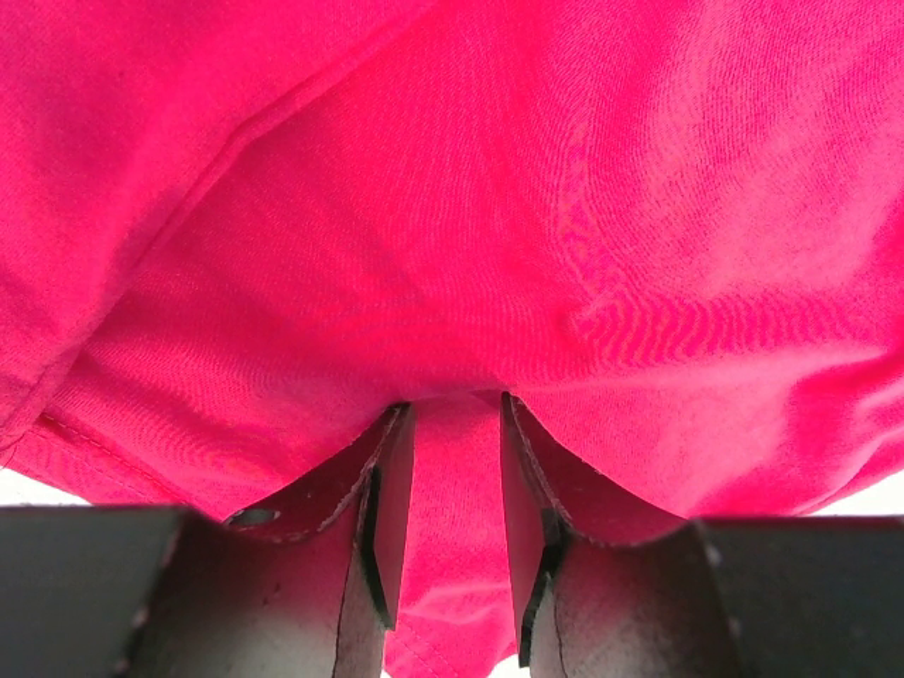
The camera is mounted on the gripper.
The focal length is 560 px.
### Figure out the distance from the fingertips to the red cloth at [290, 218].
Approximately 6.5 cm

